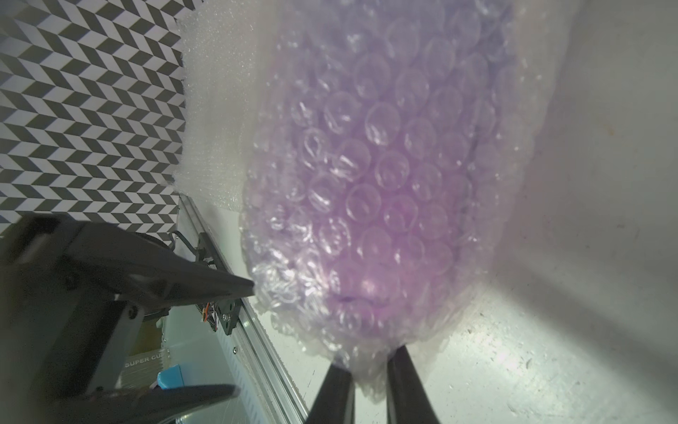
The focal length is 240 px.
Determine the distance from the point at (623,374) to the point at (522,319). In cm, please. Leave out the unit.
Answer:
3.6
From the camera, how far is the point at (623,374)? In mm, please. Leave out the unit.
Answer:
96
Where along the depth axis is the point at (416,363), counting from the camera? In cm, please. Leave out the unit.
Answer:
15.6
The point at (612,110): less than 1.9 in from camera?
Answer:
no
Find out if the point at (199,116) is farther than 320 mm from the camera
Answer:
yes
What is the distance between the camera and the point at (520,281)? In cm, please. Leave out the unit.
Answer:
11.8
